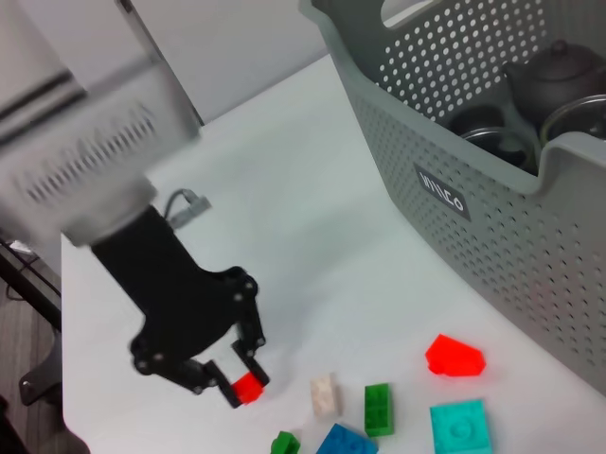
**depth from camera for the point at 159,34
Options: 1064 mm | 728 mm**
728 mm

**Would the red block near 250,386 be farther from the viewpoint than the point at 358,167?
Options: Yes | No**
No

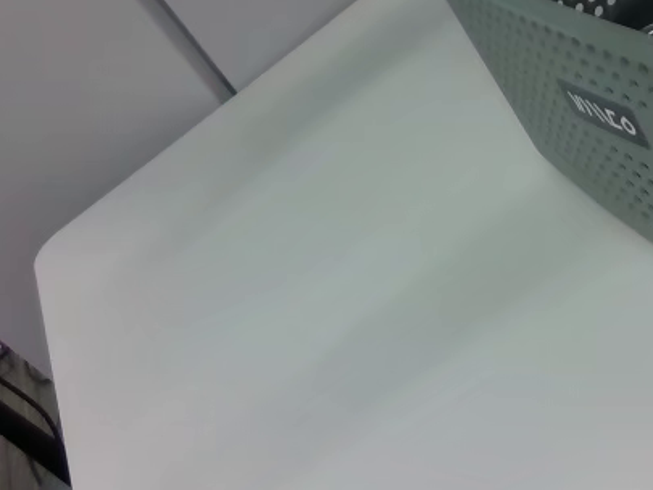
**depth from camera for the point at 524,410
Options: 99 mm | 209 mm | 441 mm**
441 mm

**Would the point at 13,232 be farther from the viewpoint than the point at 432,105?
Options: No | Yes**
Yes

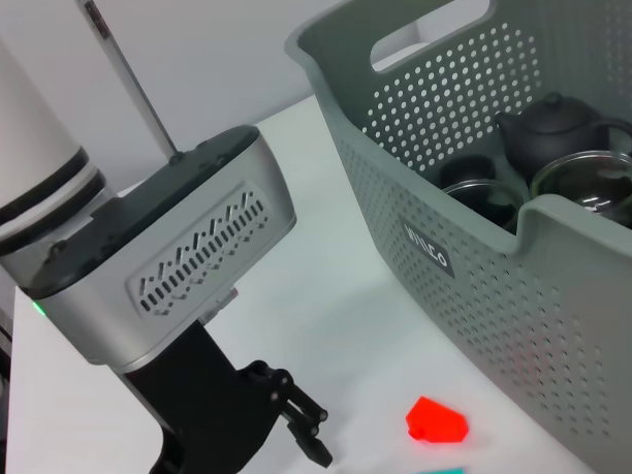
**depth from camera for the dark teapot near 555,129
Options: 511 mm | 50 mm | 235 mm | 108 mm**
511 mm

**Would the point at 432,100 be farther from the viewpoint than the point at 310,369?
Options: No | Yes**
Yes

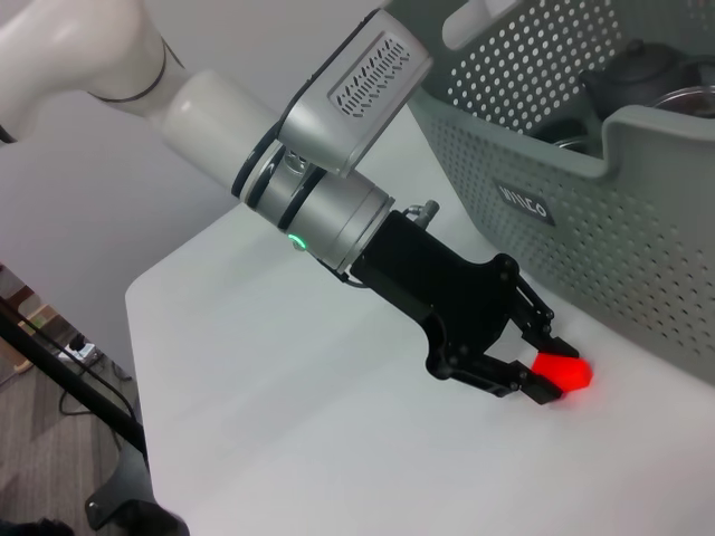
**depth from camera for the point at 324,480
Options: 708 mm | 462 mm**
462 mm

**Would the point at 409,326 be farther from the viewpoint than the block near 561,374?
Options: No | Yes**
Yes

